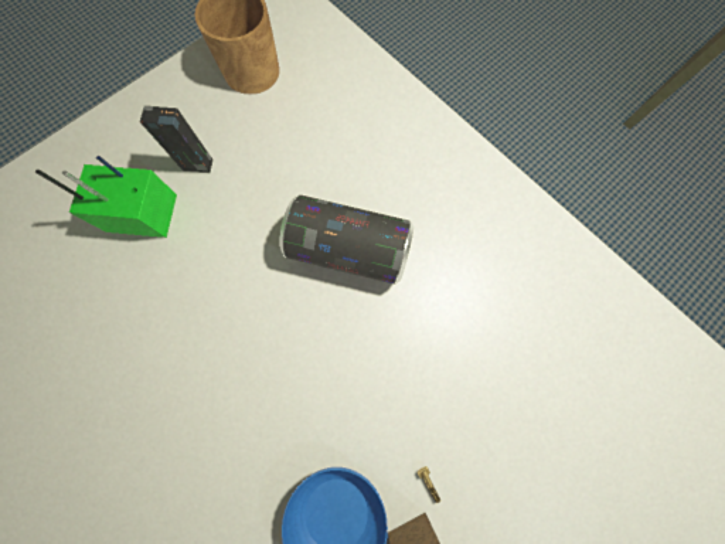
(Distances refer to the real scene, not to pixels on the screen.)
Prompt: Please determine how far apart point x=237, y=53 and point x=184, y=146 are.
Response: roughly 117mm

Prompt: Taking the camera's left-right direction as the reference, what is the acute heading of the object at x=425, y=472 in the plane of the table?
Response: roughly 63°

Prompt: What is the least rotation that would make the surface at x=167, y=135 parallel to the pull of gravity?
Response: roughly 0°

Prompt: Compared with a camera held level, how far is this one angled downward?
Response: roughly 76°

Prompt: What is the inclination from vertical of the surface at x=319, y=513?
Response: roughly 90°

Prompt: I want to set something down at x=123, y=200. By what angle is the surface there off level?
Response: roughly 1°

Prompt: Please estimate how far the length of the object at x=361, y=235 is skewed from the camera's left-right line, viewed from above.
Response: roughly 14°

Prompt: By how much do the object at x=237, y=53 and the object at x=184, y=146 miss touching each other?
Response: roughly 93mm

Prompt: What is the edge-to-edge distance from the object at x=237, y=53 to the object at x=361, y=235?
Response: roughly 168mm

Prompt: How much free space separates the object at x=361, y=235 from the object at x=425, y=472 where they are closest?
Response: roughly 174mm

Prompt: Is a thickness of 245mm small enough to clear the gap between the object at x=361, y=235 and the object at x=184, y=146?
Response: no

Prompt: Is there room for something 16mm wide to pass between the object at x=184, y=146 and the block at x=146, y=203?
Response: yes

